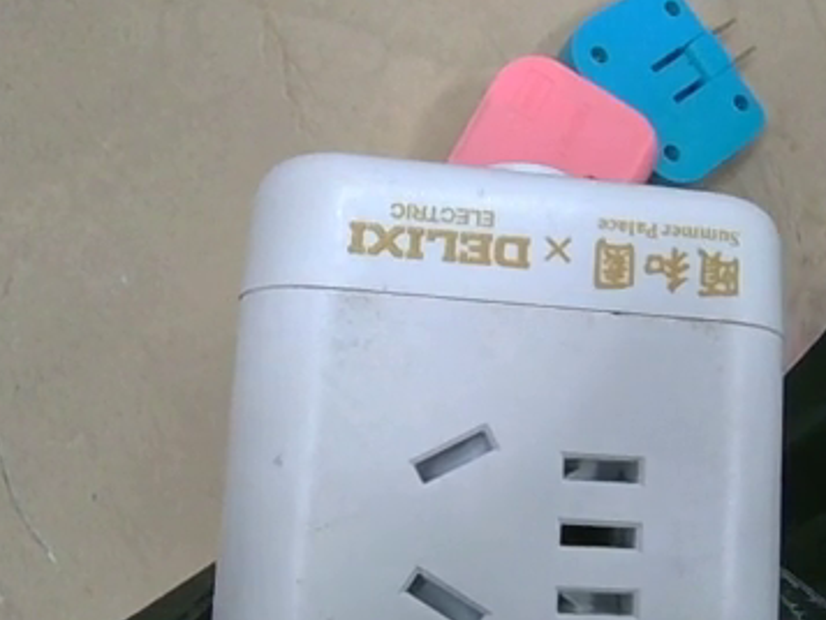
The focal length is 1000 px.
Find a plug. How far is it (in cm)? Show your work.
Position in the image: (498, 577)
Opposite edges: (229, 443), (778, 483)
Size in pixels = sqrt((778 - 229)^2 + (483 - 443)^2) = 550 px
Physical size ≈ 5.5 cm
Distance = focal length * physical size / size in pixels = 1000 * 5.5 / 550 = 10.0 cm
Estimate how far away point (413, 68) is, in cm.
31.8
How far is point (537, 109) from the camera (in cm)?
30.0
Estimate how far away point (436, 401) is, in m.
0.10
